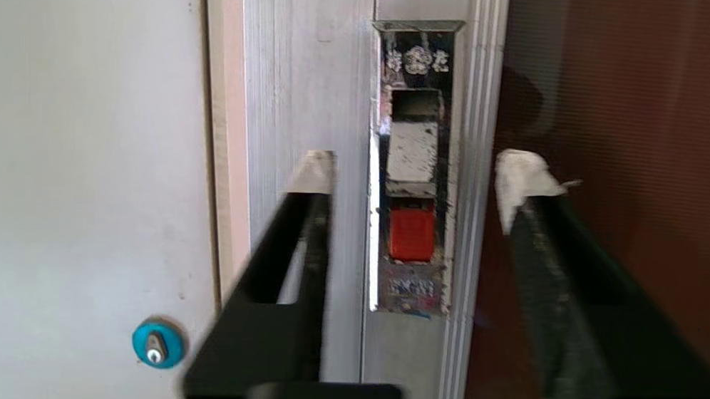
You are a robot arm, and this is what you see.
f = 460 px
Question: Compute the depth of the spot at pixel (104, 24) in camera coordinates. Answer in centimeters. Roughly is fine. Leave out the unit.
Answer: 35

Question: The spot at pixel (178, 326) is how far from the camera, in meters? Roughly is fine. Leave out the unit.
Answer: 0.42

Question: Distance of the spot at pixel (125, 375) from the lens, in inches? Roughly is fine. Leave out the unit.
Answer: 17

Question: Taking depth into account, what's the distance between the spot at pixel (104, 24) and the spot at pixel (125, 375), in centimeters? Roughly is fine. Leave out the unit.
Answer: 31

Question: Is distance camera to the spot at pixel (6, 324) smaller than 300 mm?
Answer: no

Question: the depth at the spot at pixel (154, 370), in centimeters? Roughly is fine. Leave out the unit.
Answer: 44

